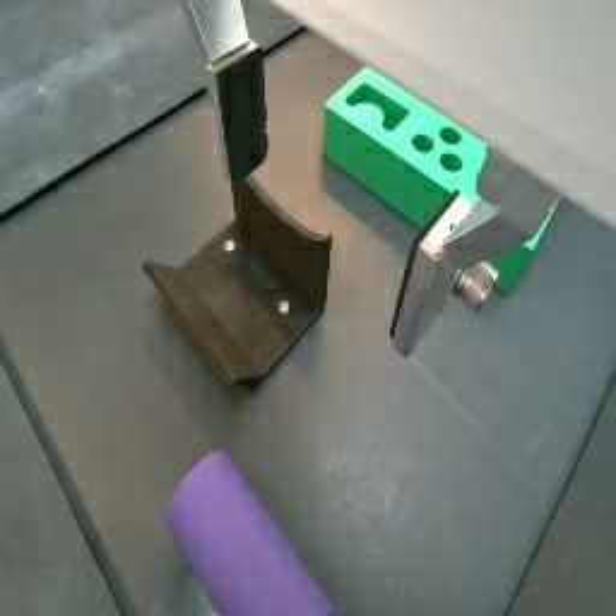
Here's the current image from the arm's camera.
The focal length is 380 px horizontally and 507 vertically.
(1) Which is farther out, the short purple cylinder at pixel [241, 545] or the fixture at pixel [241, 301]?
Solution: fixture
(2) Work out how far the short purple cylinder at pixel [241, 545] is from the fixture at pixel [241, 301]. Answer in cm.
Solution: 16
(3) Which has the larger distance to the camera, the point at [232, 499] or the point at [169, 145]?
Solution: point at [169, 145]
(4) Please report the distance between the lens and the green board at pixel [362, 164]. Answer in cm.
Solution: 40
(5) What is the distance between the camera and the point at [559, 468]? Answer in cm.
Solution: 28
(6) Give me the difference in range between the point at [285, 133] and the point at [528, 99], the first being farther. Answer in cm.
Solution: 39
